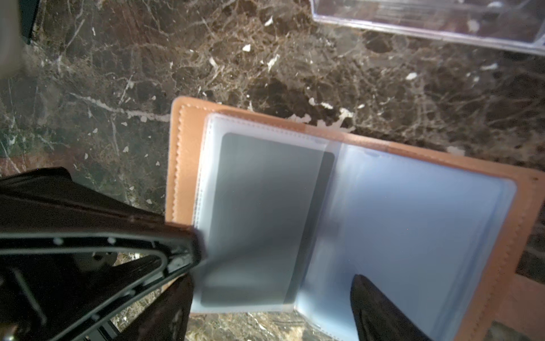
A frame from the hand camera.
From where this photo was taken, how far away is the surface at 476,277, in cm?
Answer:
Around 9 centimetres.
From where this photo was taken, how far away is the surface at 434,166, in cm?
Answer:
Around 9 centimetres.
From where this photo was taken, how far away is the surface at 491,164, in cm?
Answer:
Around 9 centimetres.
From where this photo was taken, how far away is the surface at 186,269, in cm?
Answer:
Around 9 centimetres.
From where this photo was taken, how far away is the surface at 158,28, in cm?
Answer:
Around 16 centimetres.
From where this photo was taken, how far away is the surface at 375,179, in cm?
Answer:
Around 9 centimetres.
